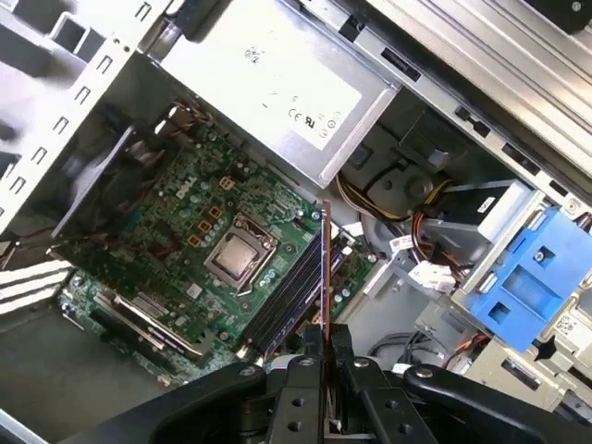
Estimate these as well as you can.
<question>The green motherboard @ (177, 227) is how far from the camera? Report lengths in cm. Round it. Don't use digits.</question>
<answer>thirty-eight centimetres</answer>
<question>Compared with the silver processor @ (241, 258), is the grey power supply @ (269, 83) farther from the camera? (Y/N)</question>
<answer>N</answer>
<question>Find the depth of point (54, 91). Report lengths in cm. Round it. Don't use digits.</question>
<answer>thirty-seven centimetres</answer>
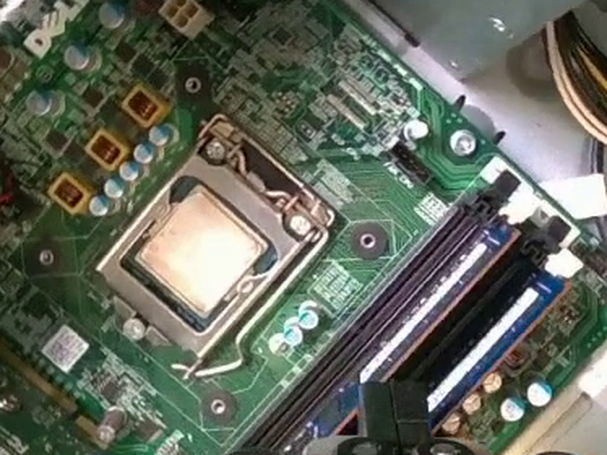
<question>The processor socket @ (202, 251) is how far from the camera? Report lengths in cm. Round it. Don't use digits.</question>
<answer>twenty-one centimetres</answer>
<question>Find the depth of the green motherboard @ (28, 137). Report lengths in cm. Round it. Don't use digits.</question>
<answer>twenty-one centimetres</answer>
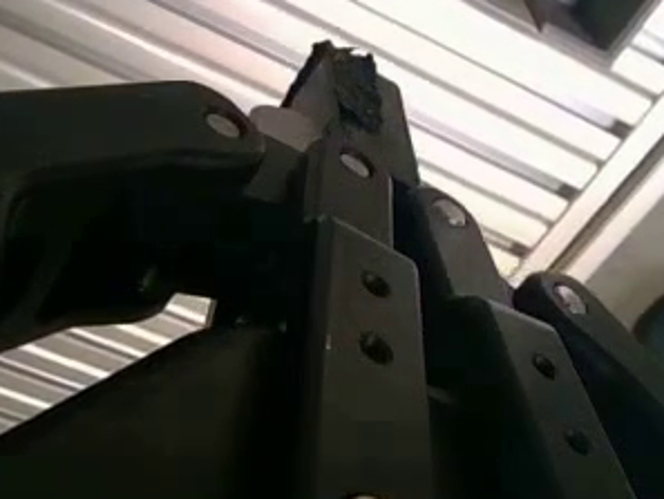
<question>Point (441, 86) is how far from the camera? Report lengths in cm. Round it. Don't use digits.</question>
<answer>thirty-nine centimetres</answer>
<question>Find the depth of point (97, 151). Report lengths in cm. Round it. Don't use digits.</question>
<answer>nine centimetres</answer>
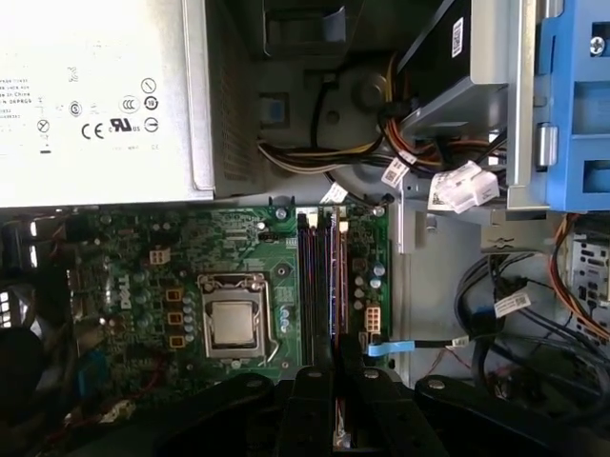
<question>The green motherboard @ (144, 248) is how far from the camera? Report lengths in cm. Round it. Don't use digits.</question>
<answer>twenty-nine centimetres</answer>
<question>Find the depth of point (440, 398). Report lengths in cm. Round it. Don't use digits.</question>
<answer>ten centimetres</answer>
